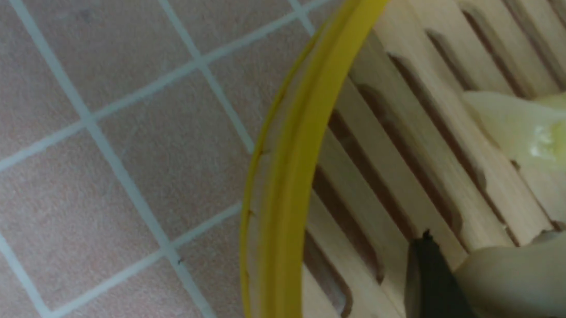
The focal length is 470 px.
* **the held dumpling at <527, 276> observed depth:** 9.3 centimetres
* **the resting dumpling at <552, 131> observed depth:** 13.2 centimetres
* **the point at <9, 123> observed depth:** 14.7 centimetres
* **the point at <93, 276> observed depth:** 14.8 centimetres
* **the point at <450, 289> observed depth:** 8.8 centimetres
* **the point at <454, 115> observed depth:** 14.1 centimetres
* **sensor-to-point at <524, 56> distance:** 14.7 centimetres
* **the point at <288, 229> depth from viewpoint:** 9.0 centimetres
